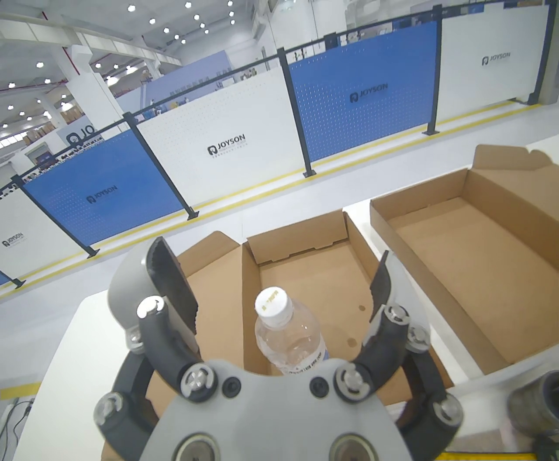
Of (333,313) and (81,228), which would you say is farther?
(81,228)

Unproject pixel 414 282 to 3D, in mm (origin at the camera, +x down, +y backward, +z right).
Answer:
(71, -338, 229)

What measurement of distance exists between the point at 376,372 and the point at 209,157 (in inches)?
94.55

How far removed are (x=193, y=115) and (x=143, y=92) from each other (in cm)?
115.8

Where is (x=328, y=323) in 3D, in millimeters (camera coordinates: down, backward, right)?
(134, -331, 84)

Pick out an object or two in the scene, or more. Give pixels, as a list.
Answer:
- clear water bottle (289, 335)

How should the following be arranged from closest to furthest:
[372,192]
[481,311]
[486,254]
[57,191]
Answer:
[481,311], [486,254], [372,192], [57,191]

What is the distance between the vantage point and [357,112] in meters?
2.075

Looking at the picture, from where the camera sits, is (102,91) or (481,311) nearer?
(481,311)

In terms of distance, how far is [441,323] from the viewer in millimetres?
283

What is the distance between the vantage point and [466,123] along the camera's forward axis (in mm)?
2111

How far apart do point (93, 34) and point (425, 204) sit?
182.86 inches

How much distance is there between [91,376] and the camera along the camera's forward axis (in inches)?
15.16

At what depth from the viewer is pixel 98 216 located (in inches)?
94.02

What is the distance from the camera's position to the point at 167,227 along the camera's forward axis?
247.1 cm

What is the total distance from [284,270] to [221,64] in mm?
2837

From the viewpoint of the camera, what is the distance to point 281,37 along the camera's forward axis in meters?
2.216

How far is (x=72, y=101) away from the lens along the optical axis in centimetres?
274.4
